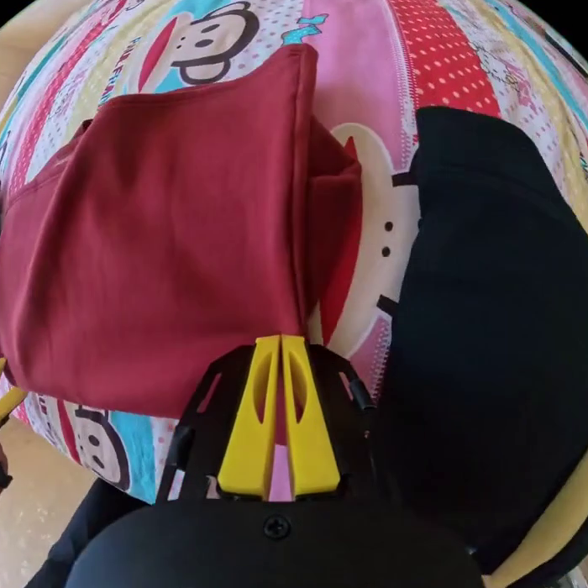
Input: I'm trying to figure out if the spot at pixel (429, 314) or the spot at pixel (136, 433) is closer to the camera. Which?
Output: the spot at pixel (429, 314)
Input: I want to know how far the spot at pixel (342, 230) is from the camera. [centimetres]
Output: 19.5cm
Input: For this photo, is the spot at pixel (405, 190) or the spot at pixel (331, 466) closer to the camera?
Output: the spot at pixel (331, 466)
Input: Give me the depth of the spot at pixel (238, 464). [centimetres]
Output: 5.4cm
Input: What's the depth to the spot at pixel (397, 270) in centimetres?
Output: 19.4cm
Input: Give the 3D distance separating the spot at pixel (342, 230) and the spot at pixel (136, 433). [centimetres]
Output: 30.9cm
